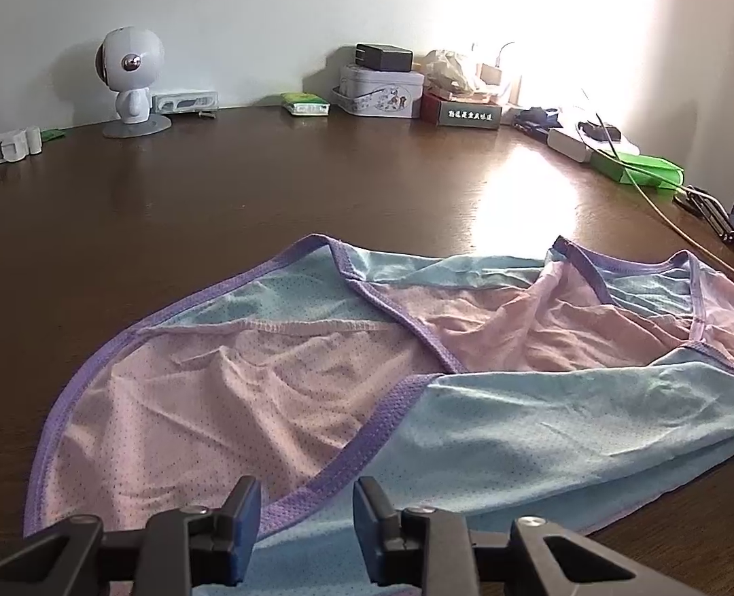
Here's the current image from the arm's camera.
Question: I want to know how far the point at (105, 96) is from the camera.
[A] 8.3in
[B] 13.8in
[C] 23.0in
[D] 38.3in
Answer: [C] 23.0in

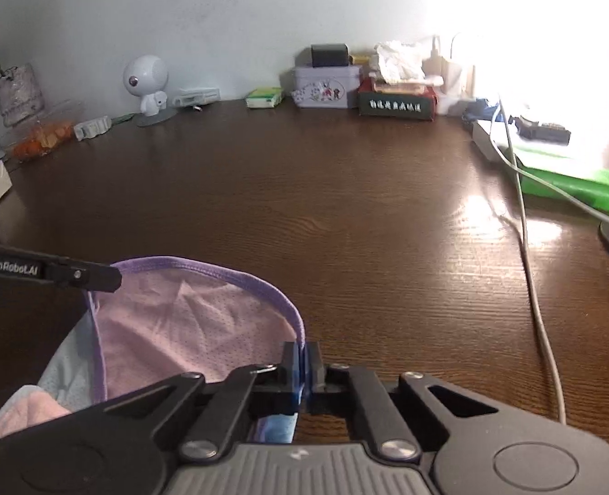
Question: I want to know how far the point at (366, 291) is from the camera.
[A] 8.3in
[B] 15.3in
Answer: [A] 8.3in

